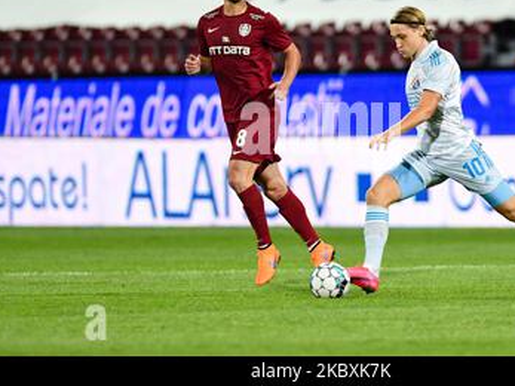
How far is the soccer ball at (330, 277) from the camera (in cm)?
1054.7
